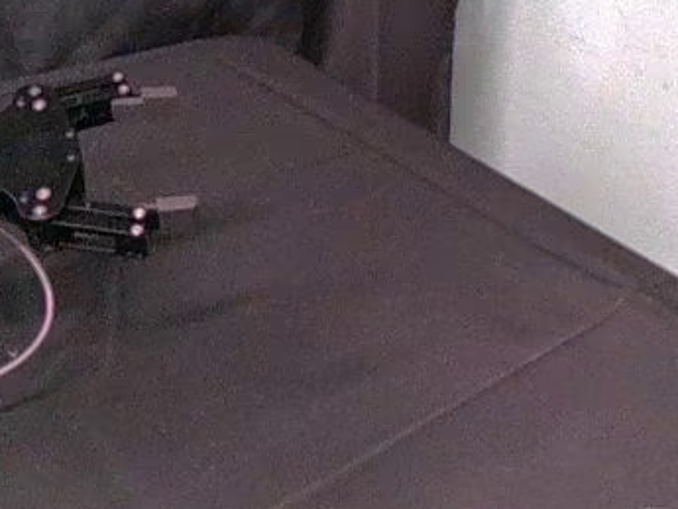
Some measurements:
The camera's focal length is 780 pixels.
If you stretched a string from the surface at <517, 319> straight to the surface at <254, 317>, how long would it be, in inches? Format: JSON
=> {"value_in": 6.2}
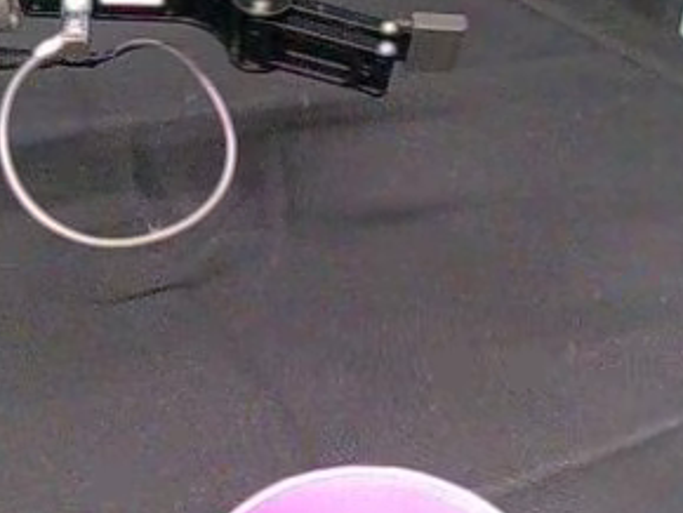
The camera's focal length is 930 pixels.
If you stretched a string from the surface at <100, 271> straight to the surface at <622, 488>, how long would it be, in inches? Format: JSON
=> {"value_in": 8.4}
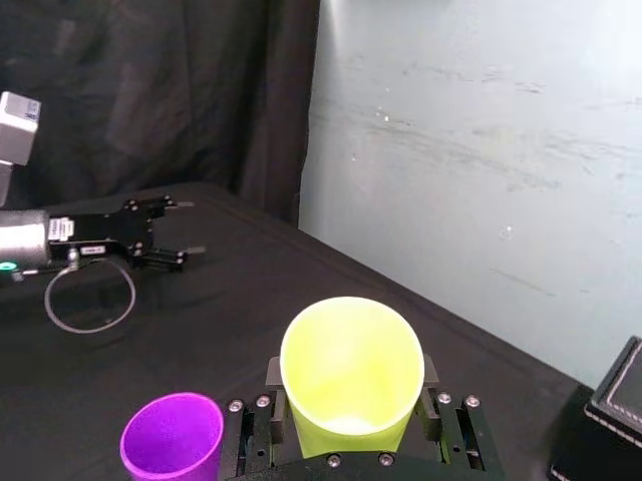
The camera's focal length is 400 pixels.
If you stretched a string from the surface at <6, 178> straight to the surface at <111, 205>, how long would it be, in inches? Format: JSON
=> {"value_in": 18.9}
